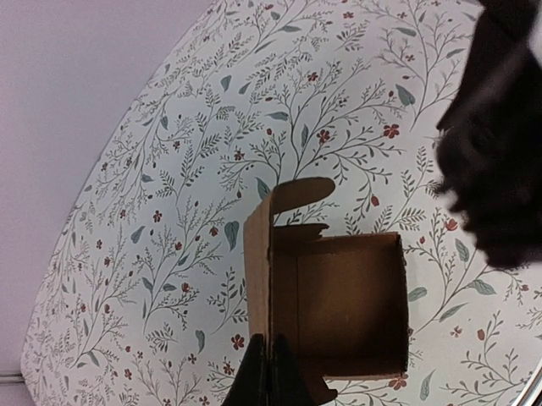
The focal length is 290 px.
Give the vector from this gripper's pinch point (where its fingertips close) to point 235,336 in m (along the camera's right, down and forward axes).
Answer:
(-0.037, 0.095, 0.194)

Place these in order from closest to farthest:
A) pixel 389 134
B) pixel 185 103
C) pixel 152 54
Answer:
pixel 389 134, pixel 185 103, pixel 152 54

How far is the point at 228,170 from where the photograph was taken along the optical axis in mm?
352

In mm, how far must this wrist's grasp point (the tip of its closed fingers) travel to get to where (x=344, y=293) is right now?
182

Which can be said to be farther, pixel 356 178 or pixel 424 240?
pixel 356 178

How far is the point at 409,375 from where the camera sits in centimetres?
20.9

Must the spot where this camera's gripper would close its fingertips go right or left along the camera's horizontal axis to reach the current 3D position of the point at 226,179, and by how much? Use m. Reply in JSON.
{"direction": "left", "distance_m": 0.052}

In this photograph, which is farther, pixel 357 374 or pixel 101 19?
pixel 101 19

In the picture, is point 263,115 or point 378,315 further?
point 263,115

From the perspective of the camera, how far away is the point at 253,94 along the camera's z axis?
37.3 cm

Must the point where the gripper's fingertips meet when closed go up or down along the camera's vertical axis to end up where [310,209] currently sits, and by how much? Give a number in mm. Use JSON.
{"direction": "up", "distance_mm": 42}

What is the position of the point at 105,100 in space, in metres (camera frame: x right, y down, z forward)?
(-0.299, -0.180, 0.451)

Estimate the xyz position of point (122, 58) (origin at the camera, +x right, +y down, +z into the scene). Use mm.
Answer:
(-264, -253, 435)

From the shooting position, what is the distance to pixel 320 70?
1.122ft

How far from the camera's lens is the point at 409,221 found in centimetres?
25.2

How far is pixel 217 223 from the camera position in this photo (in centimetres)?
33.6

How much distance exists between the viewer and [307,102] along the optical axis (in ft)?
1.098

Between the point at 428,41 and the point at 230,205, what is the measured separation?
1.068ft

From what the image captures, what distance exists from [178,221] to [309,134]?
0.197 metres

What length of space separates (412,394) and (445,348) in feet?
0.172

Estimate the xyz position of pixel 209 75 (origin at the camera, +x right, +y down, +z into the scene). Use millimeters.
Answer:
(-93, -194, 423)

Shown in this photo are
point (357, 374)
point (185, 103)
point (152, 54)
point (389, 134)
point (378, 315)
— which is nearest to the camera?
point (357, 374)

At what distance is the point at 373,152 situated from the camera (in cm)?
28.5

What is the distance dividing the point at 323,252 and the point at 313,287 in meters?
0.036

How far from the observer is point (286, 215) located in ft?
0.995

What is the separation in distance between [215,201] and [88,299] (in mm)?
292

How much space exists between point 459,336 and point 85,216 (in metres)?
0.576
